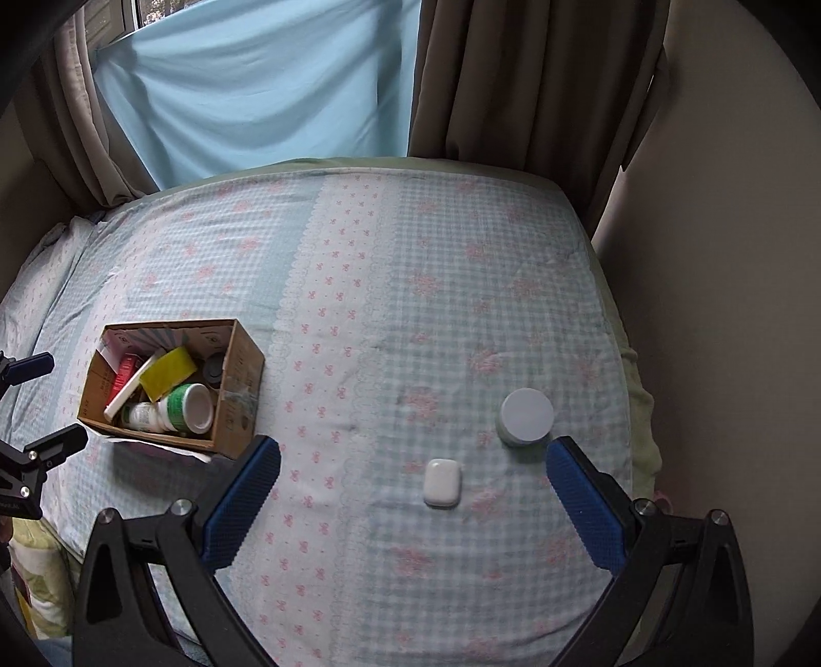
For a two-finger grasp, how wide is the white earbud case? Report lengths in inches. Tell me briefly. roughly 1.6 inches
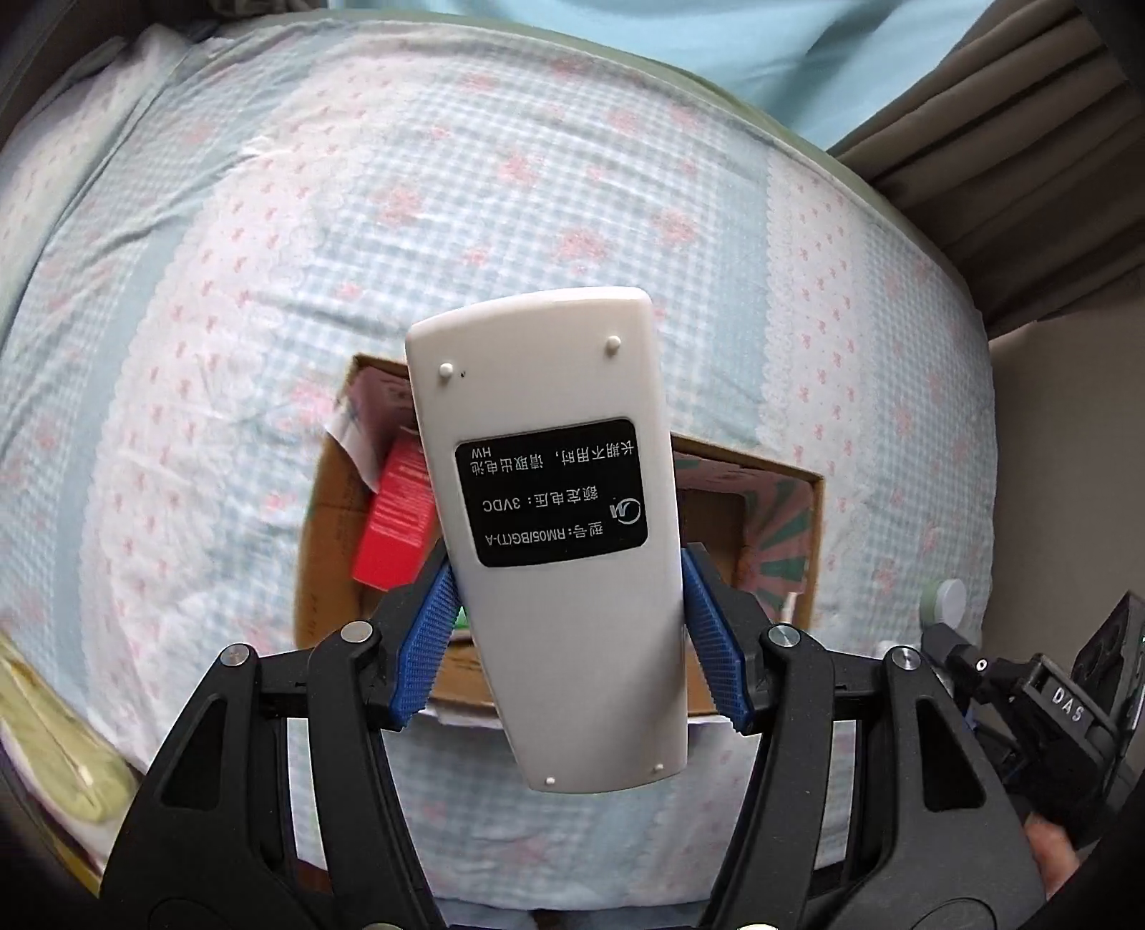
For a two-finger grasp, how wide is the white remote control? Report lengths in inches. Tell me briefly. roughly 2.1 inches
